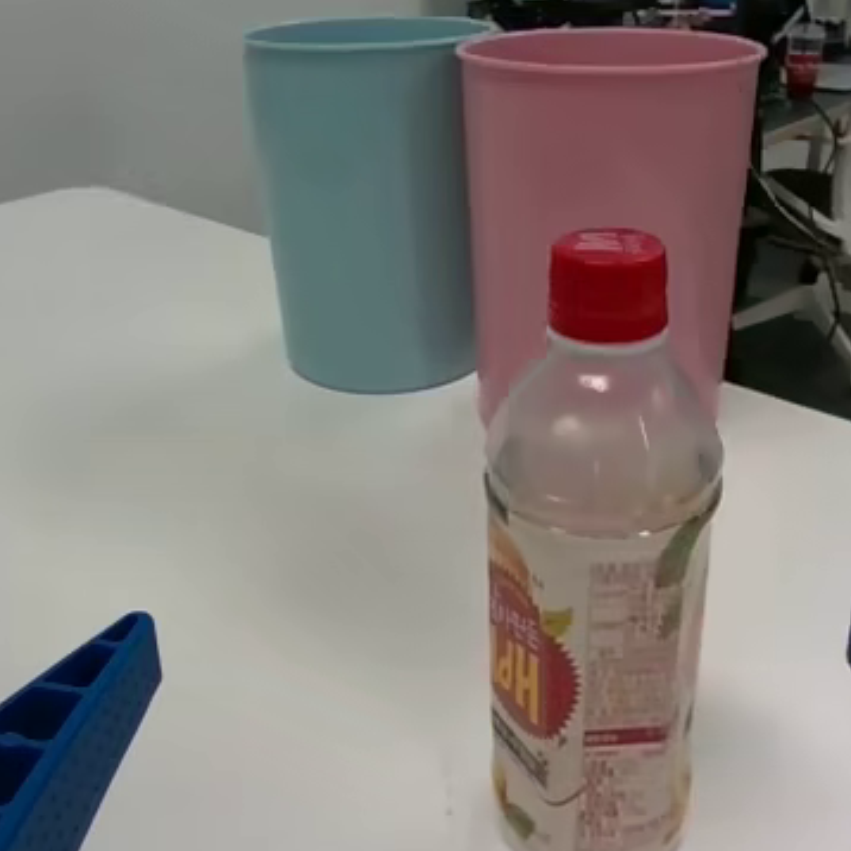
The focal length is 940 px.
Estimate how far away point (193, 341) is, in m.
0.70
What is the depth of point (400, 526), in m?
0.48
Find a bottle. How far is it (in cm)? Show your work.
Location: (602, 574)
Edge pixels: (488, 559), (707, 559)
Size in pixels = 707 - 488 = 219 px
Actual size ≈ 6.3 cm
Depth = focal length · actual size / size in pixels = 940 · 6.3 / 219 = 27.0 cm
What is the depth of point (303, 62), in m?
0.52
